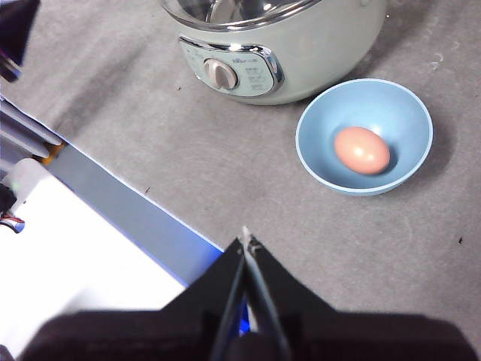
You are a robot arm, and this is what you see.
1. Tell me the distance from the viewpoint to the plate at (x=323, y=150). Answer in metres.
Approximately 0.363 m
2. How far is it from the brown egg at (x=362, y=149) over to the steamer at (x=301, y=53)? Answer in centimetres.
Approximately 11.1 cm
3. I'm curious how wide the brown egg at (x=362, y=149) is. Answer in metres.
Approximately 0.057 m
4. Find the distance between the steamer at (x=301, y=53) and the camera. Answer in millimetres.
Approximately 330 mm
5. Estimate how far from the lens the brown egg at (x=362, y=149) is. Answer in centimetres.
Approximately 33.2 cm
